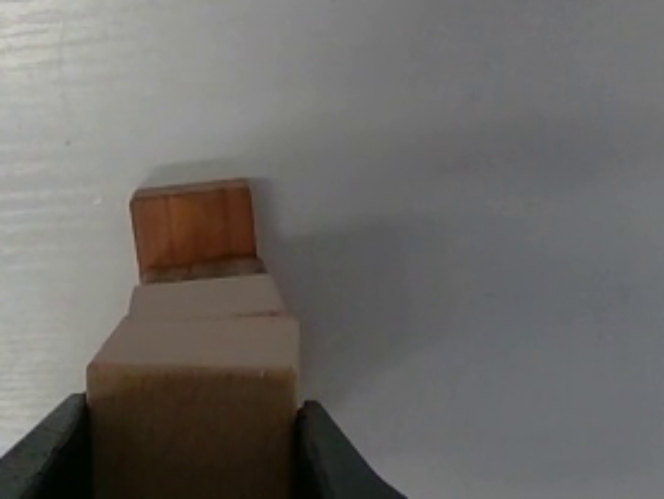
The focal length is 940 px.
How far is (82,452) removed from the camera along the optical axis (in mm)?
126

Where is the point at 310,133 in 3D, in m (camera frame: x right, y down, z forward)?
(-0.006, -0.029, 0.243)

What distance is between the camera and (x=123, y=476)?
5.28 inches

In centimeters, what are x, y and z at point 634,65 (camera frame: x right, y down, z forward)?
(7.6, -4.6, 25.0)

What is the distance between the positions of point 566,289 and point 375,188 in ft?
0.196

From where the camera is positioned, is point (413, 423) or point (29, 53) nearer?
point (29, 53)

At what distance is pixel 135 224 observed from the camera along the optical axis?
22.8 centimetres

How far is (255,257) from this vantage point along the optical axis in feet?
0.763

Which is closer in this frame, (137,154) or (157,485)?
(157,485)

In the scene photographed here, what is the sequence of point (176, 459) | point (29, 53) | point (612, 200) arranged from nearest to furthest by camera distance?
point (176, 459), point (29, 53), point (612, 200)

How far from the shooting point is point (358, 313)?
255 millimetres

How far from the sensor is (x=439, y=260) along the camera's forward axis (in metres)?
0.255

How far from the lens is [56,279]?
0.795 feet

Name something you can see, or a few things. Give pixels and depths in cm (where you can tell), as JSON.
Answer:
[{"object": "tan cube", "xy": [195, 437], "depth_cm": 13.4}, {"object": "light block", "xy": [216, 308]}]

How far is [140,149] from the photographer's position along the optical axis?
0.238 metres

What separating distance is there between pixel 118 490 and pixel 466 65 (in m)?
0.151

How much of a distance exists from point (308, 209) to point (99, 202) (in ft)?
0.178
